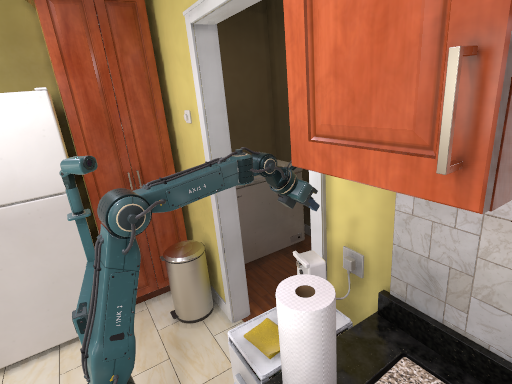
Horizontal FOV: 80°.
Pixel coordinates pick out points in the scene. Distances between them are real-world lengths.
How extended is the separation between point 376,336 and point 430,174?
2.152 feet

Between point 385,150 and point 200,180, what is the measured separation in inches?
13.12

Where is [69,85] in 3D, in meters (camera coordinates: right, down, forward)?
(-1.163, -0.664, 1.916)

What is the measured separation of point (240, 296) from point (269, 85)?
224.3cm

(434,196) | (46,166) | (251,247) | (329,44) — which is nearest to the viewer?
(434,196)

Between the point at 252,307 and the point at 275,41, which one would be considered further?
the point at 275,41

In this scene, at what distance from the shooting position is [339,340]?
2.828 ft

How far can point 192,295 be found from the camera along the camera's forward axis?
220.2 centimetres

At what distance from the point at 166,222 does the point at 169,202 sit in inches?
77.97

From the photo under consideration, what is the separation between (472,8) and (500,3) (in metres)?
0.024

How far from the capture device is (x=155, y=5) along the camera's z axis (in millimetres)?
2049

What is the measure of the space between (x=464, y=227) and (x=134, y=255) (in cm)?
68.8

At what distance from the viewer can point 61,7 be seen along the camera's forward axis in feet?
5.930

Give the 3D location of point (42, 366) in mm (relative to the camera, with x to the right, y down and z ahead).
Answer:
(-1401, 1145, 2016)

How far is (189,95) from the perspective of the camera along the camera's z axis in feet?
6.286

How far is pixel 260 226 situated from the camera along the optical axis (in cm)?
289.6

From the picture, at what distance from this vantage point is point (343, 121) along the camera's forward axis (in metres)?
0.481

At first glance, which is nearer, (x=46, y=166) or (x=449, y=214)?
(x=449, y=214)

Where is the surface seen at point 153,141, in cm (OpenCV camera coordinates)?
(-75.2, -37.1, 225.5)

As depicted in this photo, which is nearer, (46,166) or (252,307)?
(46,166)

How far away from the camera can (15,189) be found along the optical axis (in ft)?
5.909

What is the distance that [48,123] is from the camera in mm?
1812

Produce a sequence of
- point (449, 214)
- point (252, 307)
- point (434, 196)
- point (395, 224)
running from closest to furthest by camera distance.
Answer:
point (434, 196)
point (449, 214)
point (395, 224)
point (252, 307)
